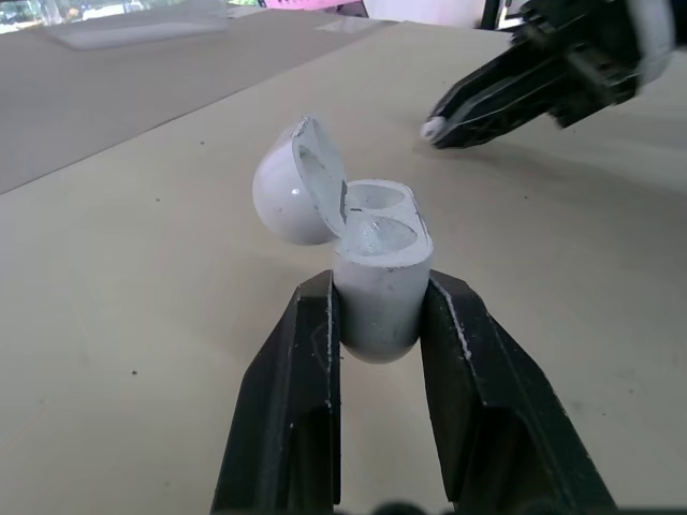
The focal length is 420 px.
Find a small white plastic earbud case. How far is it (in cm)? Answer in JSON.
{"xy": [306, 203], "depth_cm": 7.1}
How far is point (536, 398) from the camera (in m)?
0.061
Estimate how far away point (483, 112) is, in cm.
21.9
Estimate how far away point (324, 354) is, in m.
0.065
